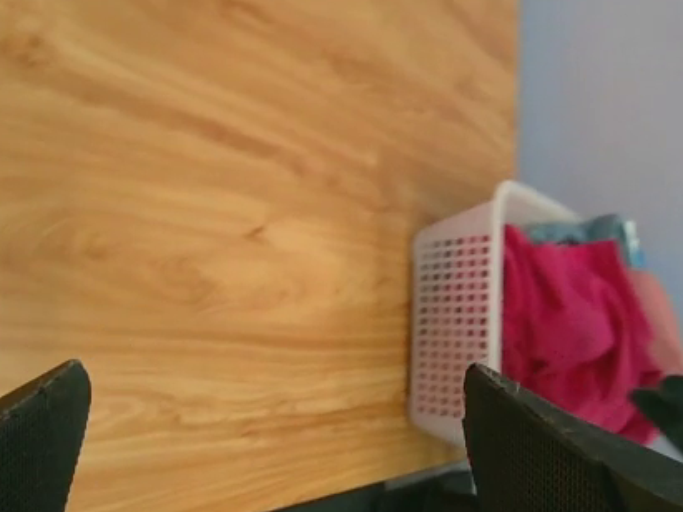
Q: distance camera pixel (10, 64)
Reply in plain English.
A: In this image, the depth of pixel (10, 64) is roughly 32.0 cm.
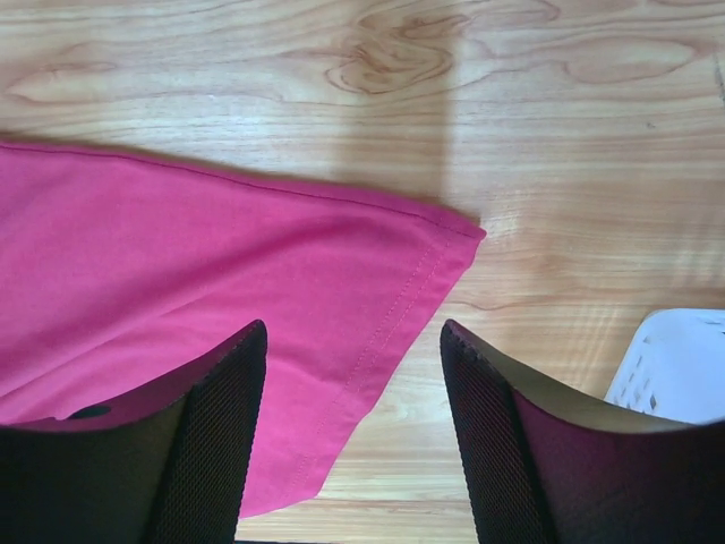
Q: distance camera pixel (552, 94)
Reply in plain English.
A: In this image, the depth of pixel (552, 94) is roughly 16.3 cm.
